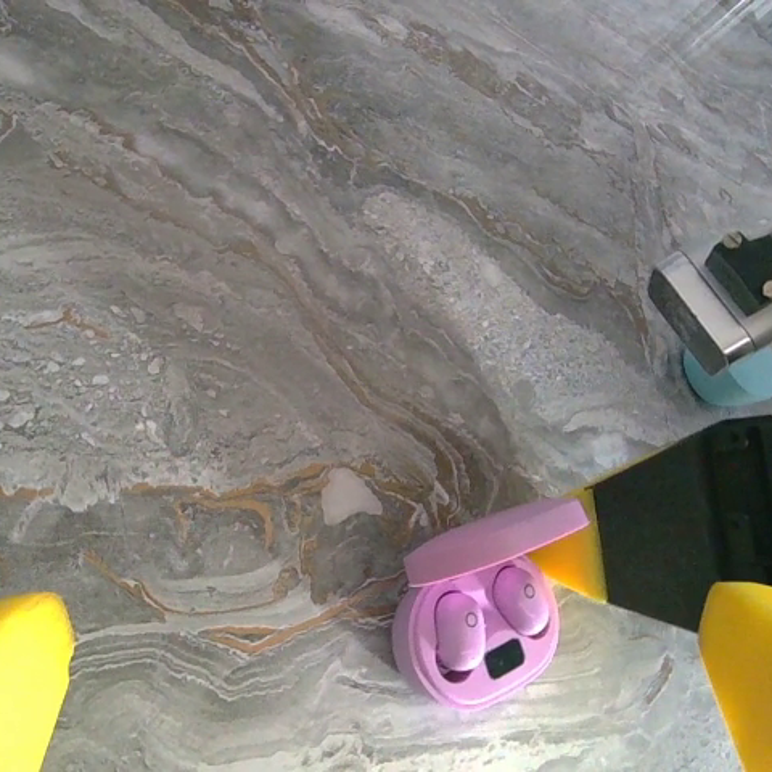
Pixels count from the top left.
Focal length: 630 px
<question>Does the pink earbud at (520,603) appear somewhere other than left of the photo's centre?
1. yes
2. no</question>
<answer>1</answer>
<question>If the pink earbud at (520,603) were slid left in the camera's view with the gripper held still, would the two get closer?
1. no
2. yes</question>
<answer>2</answer>
